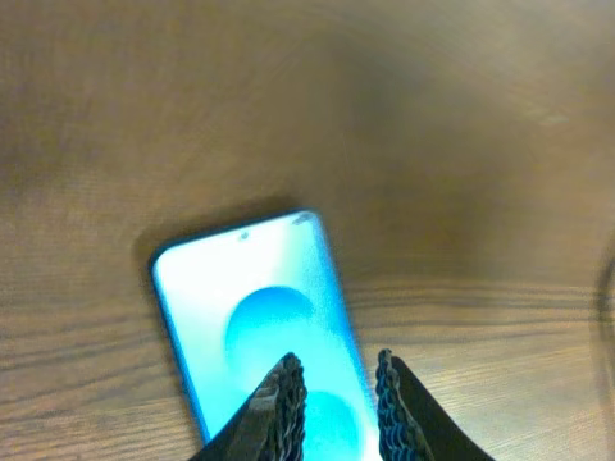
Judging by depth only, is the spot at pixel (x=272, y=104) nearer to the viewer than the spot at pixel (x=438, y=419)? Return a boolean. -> False
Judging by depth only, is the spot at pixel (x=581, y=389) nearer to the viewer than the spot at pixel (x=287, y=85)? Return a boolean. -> False
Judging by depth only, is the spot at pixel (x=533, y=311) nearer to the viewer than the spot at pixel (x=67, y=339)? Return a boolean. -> False
